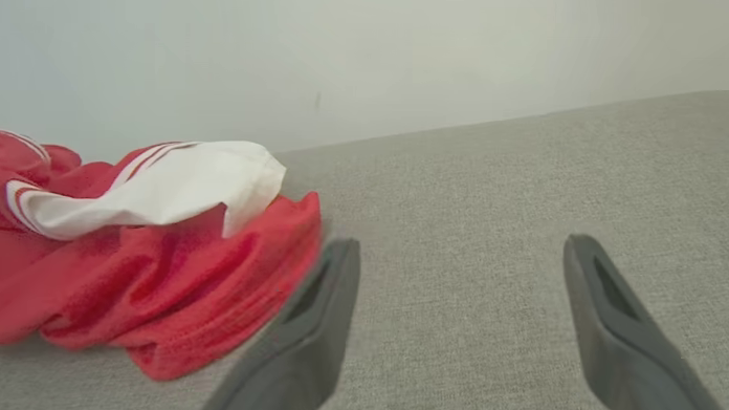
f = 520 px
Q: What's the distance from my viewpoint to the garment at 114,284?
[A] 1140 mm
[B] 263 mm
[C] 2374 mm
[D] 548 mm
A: [B] 263 mm
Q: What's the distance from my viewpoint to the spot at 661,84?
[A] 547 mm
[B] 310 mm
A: [A] 547 mm
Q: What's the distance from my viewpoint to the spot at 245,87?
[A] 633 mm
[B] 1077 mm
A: [A] 633 mm
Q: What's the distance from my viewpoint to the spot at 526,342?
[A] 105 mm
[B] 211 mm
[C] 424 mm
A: [B] 211 mm
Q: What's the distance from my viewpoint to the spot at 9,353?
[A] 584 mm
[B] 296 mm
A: [B] 296 mm
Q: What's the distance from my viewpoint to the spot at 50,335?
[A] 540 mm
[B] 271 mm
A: [B] 271 mm
